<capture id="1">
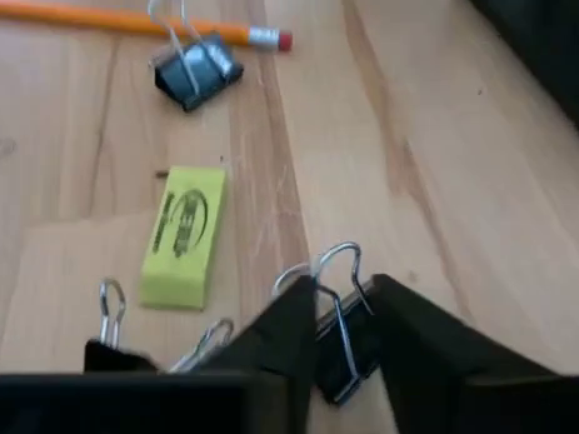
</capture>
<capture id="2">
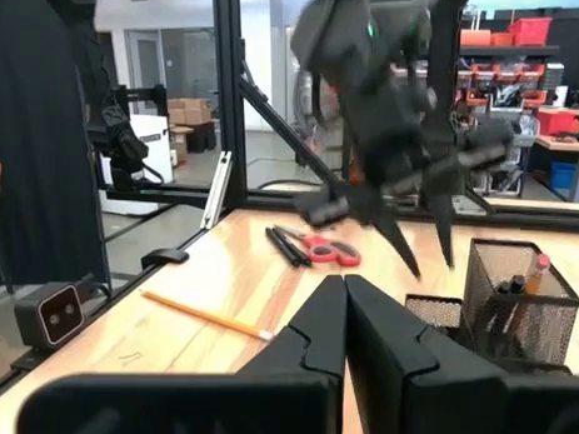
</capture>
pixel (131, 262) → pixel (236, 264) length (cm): 198.8
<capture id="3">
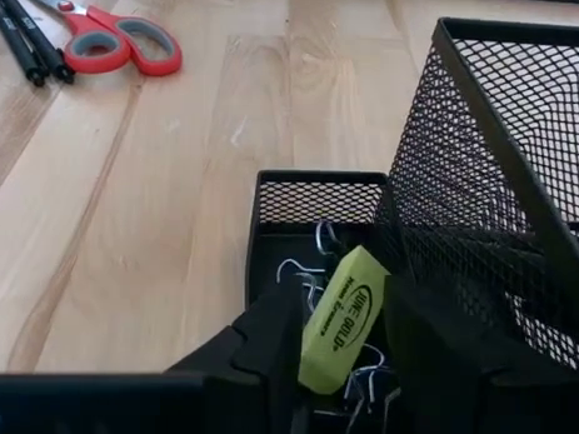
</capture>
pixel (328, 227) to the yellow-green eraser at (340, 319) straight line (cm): 5.2
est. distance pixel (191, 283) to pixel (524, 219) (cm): 12.7
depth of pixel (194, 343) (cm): 15.0
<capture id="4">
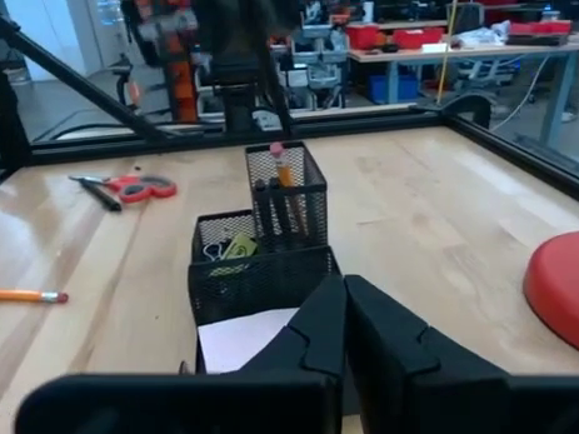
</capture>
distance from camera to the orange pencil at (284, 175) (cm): 27.1
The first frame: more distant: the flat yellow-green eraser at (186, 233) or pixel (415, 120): pixel (415, 120)
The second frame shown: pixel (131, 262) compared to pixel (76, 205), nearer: pixel (76, 205)
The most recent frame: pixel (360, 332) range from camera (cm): 8.0
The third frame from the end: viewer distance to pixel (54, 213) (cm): 184.9
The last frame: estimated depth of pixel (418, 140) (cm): 63.9
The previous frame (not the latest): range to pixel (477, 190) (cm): 9.5
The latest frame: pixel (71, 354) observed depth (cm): 28.7
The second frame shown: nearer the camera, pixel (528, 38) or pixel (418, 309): pixel (418, 309)
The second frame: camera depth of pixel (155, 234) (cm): 271.5
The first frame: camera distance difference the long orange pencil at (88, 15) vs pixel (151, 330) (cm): 6.9
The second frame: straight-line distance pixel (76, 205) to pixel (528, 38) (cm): 216.7
